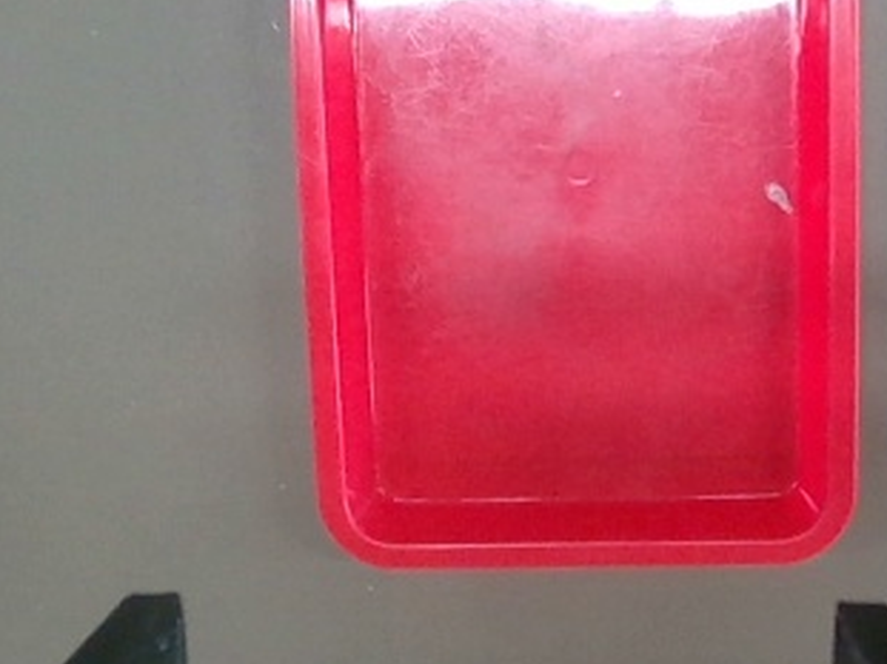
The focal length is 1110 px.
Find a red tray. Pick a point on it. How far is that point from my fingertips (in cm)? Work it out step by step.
Where the fingertips would meet: at (522, 628), depth ≈ 16.4 cm
Red tray: at (577, 86), depth ≈ 54.5 cm
Forward = object depth − fingertip depth = 54.5 − 16.4 = 38.1 cm
Right of the fingertips ≈ 0.2 cm
Down from the fingertips ≈ -12.9 cm
Straight-line distance = √(forward² + right² + down²) = √(38.1² + 0.2² + (-12.9)²) = 40.2 cm
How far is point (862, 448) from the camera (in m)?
0.56
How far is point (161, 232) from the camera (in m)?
0.56
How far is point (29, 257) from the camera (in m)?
0.57
